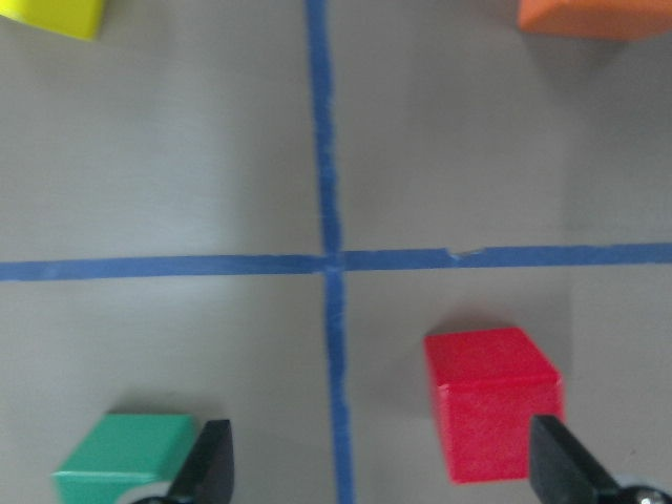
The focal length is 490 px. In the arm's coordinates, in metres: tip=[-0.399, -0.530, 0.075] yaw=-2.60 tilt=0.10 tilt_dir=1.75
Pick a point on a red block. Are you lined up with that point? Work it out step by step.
Red block: pixel (494, 380)
Where the gripper would land: (371, 335)
Gap right in the picture ≈ 0.048 m
Gap up in the picture ≈ -0.002 m
Picture right, in the arm's axes = (cos(yaw), sin(yaw)) = (cos(-2.60), sin(-2.60)) = (-0.857, -0.516)
Picture up, in the arm's axes = (-sin(yaw), cos(yaw)) = (0.516, -0.857)
Move = gap right × picture right + gap up × picture up = 0.048 × (-0.857, -0.516) + (-0.002) × (0.516, -0.857) = (-0.042, -0.023) m
Goal = tip + move = (-0.399, -0.530) + (-0.042, -0.023) = (-0.441, -0.553) m
Length of the move = √((-0.042)² + (-0.023)²) = 0.048 m
Lined up (within 0.02 m)? 0.048 ≥ 0.02, so no
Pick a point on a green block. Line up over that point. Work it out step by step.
Green block: pixel (129, 452)
Where the gripper would land: (371, 335)
Gap right in the picture ≈ -0.113 m
Gap up in the picture ≈ -0.044 m
Picture right, in the arm's axes = (cos(yaw), sin(yaw)) = (cos(-2.60), sin(-2.60)) = (-0.857, -0.516)
Picture up, in the arm's axes = (-sin(yaw), cos(yaw)) = (0.516, -0.857)
Move = gap right × picture right + gap up × picture up = -0.113 × (-0.857, -0.516) + (-0.044) × (0.516, -0.857) = (0.074, 0.096) m
Goal = tip + move = (-0.399, -0.530) + (0.074, 0.096) = (-0.325, -0.434) m
Length of the move = √(0.074² + 0.096²) = 0.121 m
Lined up before the move (within 0.02 m)? 0.121 ≥ 0.02, so no
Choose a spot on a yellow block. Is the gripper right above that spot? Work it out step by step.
Yellow block: pixel (74, 18)
Where the gripper would land: (371, 335)
Gap right in the picture ≈ -0.116 m
Gap up in the picture ≈ 0.145 m
Picture right, in the arm's axes = (cos(yaw), sin(yaw)) = (cos(-2.60), sin(-2.60)) = (-0.857, -0.516)
Picture up, in the arm's axes = (-sin(yaw), cos(yaw)) = (0.516, -0.857)
Move = gap right × picture right + gap up × picture up = -0.116 × (-0.857, -0.516) + 0.145 × (0.516, -0.857) = (0.174, -0.064) m
Goal = tip + move = (-0.399, -0.530) + (0.174, -0.064) = (-0.225, -0.594) m
Length of the move = √(0.174² + (-0.064)²) = 0.185 m
Lined up (within 0.02 m)? 0.185 ≥ 0.02, so no
